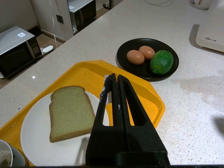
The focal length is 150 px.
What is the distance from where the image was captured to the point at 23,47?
1.467 meters

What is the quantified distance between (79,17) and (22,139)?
198.9 cm

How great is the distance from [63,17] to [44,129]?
60.77 inches

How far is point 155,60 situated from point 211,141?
241 millimetres

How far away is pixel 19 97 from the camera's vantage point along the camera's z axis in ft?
1.320

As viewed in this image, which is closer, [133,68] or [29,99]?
[29,99]

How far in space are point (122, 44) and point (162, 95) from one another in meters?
0.254

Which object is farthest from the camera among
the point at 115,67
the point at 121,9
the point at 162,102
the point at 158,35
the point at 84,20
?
the point at 84,20

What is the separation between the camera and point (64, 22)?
5.351 ft

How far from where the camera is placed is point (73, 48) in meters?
0.543

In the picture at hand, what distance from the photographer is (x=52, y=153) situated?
0.999 feet

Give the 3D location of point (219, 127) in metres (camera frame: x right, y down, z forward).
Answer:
(0.261, 0.105, 0.377)

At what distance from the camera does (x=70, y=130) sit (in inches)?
12.76

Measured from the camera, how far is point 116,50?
1.791 ft

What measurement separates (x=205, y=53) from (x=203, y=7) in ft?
1.156

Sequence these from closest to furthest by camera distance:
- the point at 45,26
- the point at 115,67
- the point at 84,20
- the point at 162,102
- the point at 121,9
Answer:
1. the point at 162,102
2. the point at 115,67
3. the point at 121,9
4. the point at 45,26
5. the point at 84,20

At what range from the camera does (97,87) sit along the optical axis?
43.2 centimetres

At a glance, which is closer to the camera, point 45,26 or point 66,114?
point 66,114

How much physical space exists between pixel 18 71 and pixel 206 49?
1.642 m

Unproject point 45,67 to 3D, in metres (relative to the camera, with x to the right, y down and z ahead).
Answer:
(-0.216, -0.052, 0.474)

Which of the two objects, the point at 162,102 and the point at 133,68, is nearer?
the point at 162,102

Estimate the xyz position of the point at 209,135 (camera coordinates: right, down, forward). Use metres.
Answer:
(0.228, 0.120, 0.363)

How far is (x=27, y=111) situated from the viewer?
0.366 meters
